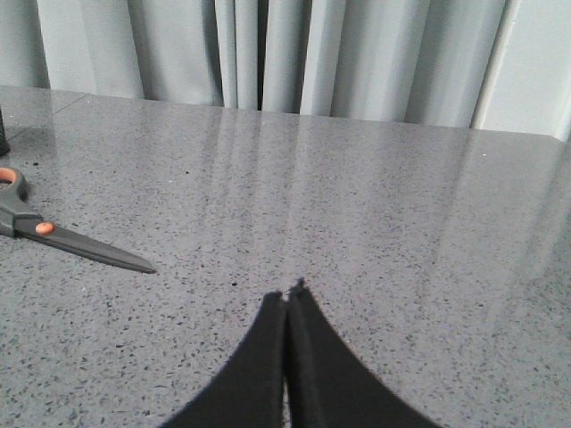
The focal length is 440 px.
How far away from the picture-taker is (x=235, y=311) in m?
0.24

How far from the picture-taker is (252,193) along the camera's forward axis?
37.5 cm

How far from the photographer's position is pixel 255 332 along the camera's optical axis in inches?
3.57

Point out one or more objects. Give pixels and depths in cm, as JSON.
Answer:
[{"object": "scissors", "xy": [54, 234], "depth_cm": 27.8}]

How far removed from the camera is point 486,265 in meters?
0.31

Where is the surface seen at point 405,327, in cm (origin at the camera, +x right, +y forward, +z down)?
(6.4, 23.9, 6.7)

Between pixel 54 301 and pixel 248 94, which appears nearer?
pixel 54 301

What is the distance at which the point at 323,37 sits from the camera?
61.3 cm

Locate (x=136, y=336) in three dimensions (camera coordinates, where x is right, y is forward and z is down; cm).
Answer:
(-7.4, 21.4, 6.4)

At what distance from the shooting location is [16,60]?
0.61 m

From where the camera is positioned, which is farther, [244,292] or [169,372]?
[244,292]

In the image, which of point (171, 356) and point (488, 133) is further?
point (488, 133)

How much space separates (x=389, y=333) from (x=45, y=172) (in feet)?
1.02

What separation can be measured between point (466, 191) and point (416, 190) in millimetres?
53

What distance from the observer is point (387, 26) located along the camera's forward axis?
61.8 cm

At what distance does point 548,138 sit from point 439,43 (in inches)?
8.31

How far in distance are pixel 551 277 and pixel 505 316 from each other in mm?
70

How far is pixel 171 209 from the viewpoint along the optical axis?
1.096 feet
